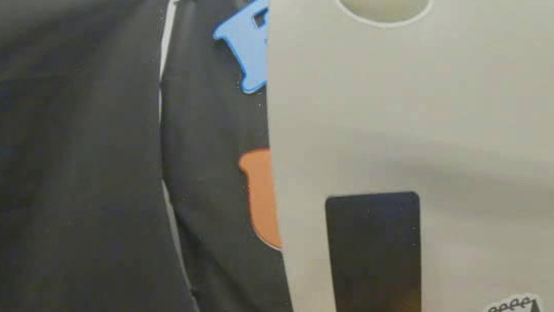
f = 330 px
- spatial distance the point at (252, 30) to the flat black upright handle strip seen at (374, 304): 1.048 meters.
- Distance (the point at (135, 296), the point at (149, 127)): 0.565 meters.
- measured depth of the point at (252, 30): 1.002 meters.
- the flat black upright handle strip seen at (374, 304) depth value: 0.101 meters.
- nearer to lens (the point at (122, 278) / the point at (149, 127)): The point at (122, 278).
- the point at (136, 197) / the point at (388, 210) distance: 0.950 meters.
